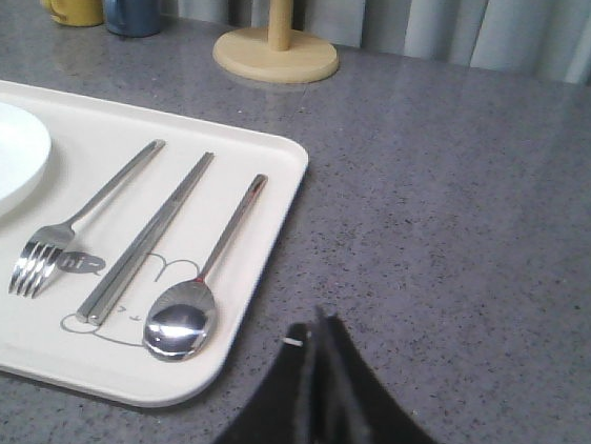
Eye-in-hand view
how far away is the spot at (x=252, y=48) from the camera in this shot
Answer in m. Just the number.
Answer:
0.614
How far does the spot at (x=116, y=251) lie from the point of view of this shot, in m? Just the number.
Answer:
0.340
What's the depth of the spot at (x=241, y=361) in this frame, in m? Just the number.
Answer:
0.285
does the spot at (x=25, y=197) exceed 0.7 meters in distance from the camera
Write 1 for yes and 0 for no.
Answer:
0
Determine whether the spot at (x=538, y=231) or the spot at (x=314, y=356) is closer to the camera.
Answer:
spot at (x=314, y=356)
